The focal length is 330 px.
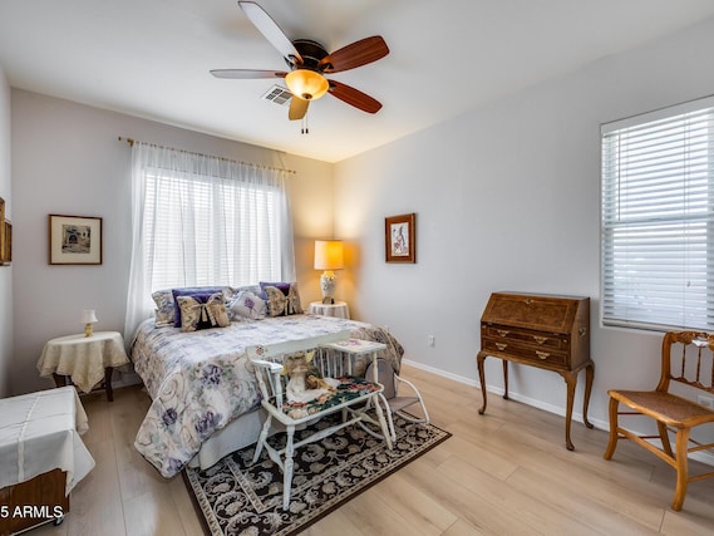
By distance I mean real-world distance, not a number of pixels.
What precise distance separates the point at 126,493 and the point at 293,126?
11.0 feet

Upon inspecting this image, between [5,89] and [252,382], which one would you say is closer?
[252,382]

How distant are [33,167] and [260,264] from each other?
85.2 inches

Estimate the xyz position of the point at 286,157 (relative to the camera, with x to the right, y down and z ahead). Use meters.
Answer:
(-0.93, -1.50, 4.48)

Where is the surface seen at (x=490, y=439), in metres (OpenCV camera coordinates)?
(0.95, 1.21, 2.24)

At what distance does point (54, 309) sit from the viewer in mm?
3090

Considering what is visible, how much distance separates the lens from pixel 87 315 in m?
2.97

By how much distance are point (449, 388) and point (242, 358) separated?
2022 mm

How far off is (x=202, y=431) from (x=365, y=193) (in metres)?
3.32

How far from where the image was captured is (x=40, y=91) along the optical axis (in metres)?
2.98

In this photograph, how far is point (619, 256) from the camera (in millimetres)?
2265

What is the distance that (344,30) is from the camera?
2.08 metres

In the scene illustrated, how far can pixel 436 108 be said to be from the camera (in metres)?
3.12

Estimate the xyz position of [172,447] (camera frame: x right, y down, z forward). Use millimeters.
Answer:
(-1013, 994, 1868)

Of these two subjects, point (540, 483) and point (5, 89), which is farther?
point (5, 89)

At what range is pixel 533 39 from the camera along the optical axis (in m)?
2.10

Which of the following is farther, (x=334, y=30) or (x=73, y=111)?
(x=73, y=111)

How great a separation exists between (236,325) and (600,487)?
9.79 feet

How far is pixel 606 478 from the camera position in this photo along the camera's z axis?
1.80 m

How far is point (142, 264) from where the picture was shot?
344 cm

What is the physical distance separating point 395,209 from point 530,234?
166 cm

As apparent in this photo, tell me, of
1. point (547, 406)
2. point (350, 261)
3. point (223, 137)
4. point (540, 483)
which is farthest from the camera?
point (350, 261)

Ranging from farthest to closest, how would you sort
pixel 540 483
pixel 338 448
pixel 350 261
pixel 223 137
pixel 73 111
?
pixel 350 261, pixel 223 137, pixel 73 111, pixel 338 448, pixel 540 483
